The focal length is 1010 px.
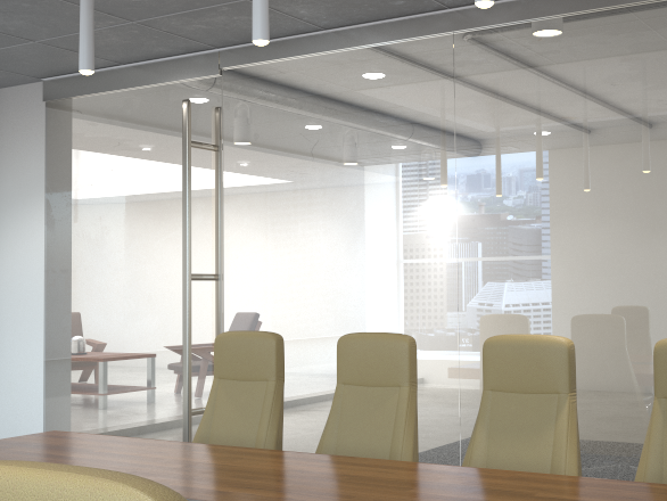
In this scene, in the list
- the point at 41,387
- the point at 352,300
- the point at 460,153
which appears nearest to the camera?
the point at 460,153

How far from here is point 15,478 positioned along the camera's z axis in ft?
4.09

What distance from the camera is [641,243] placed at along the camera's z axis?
604cm

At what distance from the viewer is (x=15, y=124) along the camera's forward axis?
9.21 meters

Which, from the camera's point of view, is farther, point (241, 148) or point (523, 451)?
point (241, 148)

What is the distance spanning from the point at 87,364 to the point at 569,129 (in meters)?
4.56

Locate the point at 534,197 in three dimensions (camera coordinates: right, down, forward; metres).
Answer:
(1.29, -0.34, 6.43)

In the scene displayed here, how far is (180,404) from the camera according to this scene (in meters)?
8.00

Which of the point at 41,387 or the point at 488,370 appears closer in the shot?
the point at 488,370

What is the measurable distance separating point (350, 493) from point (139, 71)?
5510 mm

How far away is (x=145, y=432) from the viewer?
8.20 m

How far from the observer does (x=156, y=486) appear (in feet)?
3.84

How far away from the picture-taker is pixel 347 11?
6.83 m

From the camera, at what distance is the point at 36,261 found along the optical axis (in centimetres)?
900

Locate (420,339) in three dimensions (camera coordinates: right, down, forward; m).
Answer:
(0.59, 0.61, 6.85)

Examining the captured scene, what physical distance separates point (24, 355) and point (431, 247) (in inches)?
164

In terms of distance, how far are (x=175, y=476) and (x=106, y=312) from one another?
466cm

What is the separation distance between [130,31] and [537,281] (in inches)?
135

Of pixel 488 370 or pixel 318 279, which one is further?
pixel 318 279

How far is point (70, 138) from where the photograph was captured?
8769mm

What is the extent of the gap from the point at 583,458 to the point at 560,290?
104 cm

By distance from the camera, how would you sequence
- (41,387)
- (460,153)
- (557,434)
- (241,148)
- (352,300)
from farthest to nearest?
(41,387) → (241,148) → (352,300) → (460,153) → (557,434)

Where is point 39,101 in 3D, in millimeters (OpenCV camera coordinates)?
(-2609, -1320, 9039)
